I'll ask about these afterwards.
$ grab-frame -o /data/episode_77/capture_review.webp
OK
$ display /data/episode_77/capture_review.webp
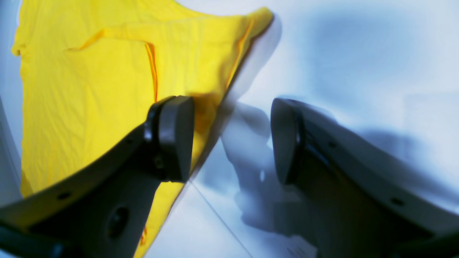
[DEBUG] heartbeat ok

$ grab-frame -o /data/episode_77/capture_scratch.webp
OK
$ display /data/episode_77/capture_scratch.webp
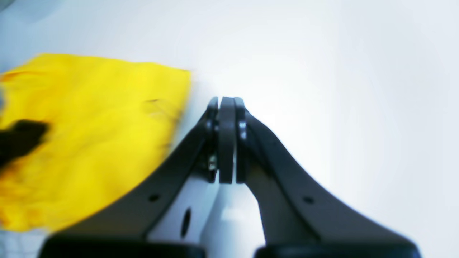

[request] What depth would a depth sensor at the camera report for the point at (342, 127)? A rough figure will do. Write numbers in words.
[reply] nine inches
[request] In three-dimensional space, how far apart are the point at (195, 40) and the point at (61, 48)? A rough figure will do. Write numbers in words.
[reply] eight inches
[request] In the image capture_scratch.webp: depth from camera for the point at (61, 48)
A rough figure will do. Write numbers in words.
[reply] eleven inches
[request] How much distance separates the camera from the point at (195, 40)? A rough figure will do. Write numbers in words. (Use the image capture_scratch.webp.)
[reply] ten inches
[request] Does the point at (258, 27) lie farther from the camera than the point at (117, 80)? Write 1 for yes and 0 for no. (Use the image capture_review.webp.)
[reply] 0
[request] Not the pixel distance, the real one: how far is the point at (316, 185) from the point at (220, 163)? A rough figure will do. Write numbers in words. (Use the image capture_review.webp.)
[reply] four inches
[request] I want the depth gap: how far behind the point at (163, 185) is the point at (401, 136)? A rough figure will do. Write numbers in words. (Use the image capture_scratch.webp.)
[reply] six inches
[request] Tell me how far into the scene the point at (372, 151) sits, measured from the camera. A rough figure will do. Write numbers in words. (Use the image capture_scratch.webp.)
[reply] eight inches
